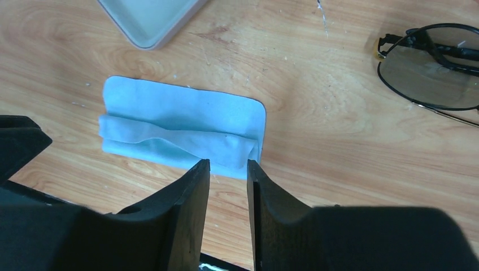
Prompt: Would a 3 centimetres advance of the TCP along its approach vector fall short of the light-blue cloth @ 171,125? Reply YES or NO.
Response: YES

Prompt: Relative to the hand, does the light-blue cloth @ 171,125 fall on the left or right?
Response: left

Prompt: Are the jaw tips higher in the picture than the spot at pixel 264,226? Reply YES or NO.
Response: YES

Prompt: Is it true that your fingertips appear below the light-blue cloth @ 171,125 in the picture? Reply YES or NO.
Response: YES

